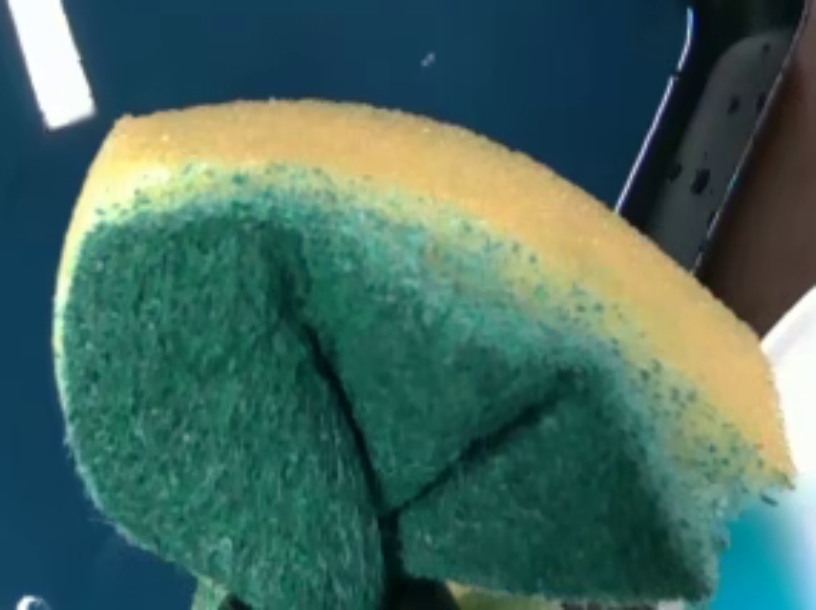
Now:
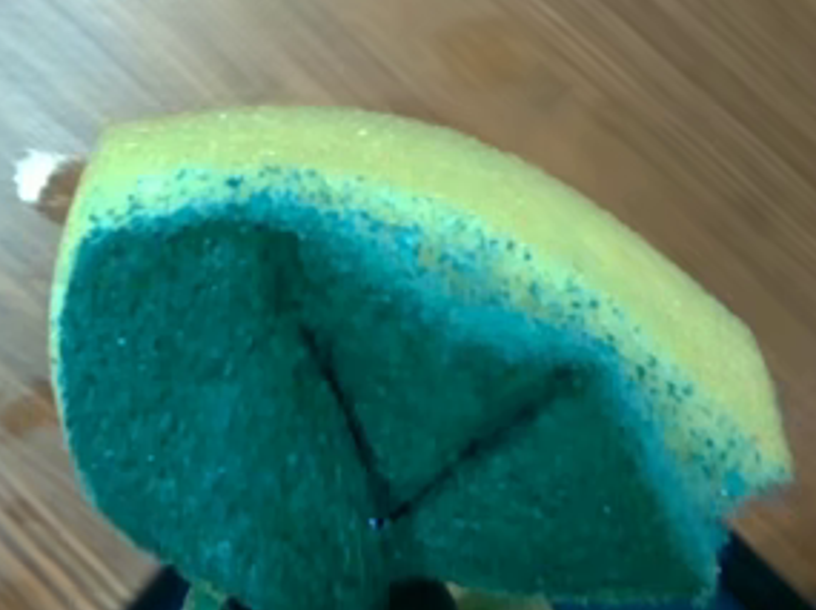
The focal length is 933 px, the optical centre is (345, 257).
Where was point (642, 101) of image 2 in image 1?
out of view
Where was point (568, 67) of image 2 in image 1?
out of view
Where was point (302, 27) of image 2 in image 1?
out of view
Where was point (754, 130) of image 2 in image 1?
out of view
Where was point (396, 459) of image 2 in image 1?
moved
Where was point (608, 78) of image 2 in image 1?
out of view
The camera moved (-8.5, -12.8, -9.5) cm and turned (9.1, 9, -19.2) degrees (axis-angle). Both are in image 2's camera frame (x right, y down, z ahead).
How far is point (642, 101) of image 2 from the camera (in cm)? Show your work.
Match in image 1: out of view, so can't triangulate
Estimated depth ≈ 33.1 cm
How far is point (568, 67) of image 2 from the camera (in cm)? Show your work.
Match in image 1: out of view, so can't triangulate
Estimated depth ≈ 32.8 cm
